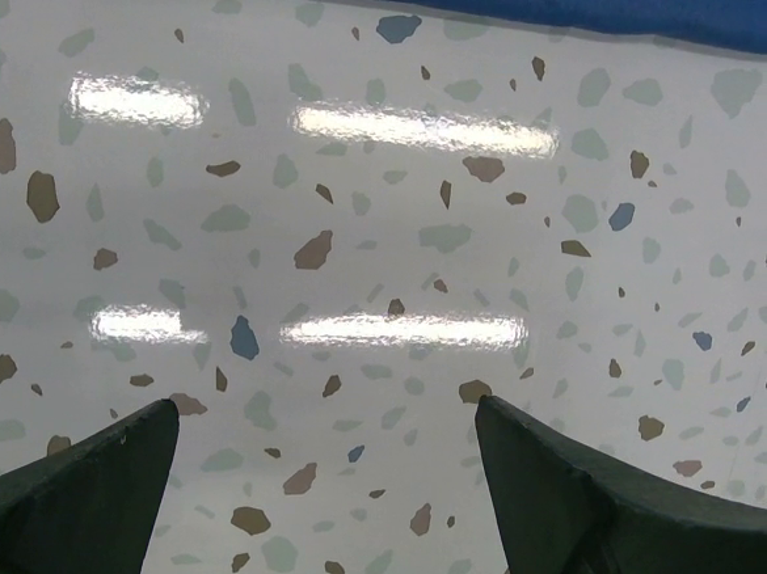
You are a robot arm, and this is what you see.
Input: What is the depth value of the blue cloth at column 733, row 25?
Output: 234 mm from the camera.
Input: Where does the blue cloth sit, left or right, with respect to the gripper?
Output: Right, that's it.
